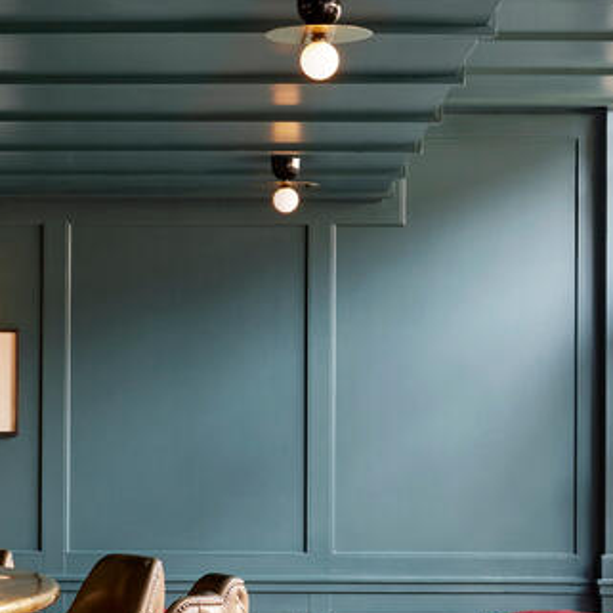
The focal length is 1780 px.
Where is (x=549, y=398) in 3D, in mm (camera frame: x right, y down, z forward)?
(1236, 473, 9216)

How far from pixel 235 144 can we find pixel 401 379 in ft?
6.32

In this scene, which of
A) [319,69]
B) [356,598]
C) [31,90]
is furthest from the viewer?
[356,598]

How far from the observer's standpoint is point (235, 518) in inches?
358

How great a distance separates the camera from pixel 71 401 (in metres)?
9.10

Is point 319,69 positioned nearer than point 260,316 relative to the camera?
Yes

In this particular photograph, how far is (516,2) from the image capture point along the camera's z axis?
22.4ft

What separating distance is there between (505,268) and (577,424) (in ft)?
2.90

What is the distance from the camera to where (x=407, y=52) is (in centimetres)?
625

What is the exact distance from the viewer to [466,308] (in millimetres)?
9242

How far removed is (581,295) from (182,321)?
204 centimetres

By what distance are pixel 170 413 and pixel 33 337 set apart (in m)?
0.81

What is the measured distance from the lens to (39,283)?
916cm

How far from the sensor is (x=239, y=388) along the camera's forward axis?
917cm

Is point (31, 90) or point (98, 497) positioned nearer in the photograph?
point (31, 90)

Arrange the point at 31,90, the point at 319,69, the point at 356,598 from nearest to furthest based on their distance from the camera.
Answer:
1. the point at 319,69
2. the point at 31,90
3. the point at 356,598

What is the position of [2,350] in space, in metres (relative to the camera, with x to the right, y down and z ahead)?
(-1.57, 0.22, 9.10)

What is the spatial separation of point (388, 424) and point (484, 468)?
21.1 inches

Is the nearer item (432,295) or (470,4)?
(470,4)

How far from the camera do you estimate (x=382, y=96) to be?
6.90 metres

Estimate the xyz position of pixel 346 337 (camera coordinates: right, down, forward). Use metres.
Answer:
(0.20, 0.16, 9.21)

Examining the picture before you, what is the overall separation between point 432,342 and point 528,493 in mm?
912

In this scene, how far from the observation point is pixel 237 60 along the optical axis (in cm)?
629
